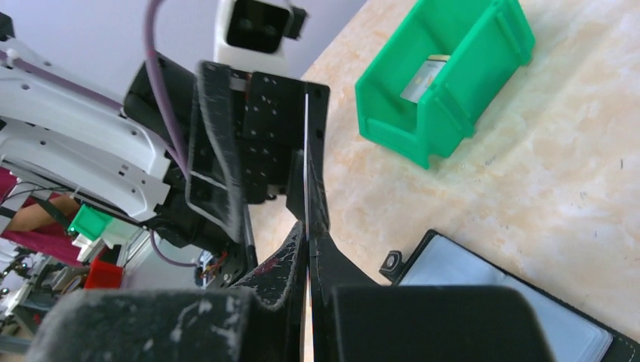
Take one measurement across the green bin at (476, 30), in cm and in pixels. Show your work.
True size ~ 13.1 cm
Edges: (394, 33), (487, 105)
Size in the image = sqrt((487 - 394)**2 + (105 - 33)**2) = 118 px
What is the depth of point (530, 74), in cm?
31.2
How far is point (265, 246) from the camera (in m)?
0.496
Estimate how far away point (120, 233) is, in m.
1.044
